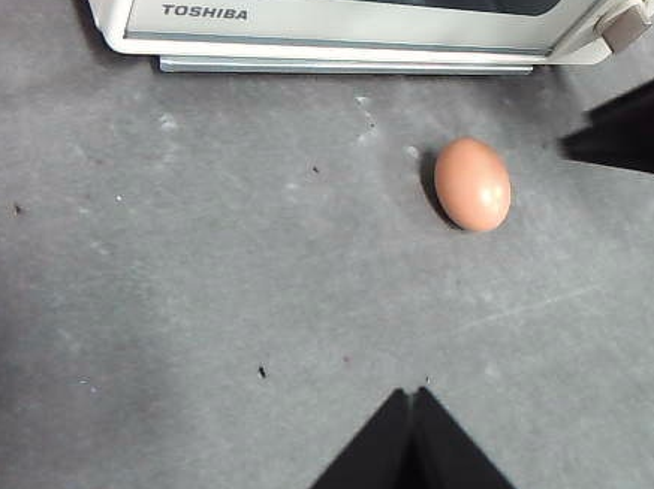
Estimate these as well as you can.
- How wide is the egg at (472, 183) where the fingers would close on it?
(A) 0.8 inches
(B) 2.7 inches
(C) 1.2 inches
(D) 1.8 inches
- (D) 1.8 inches
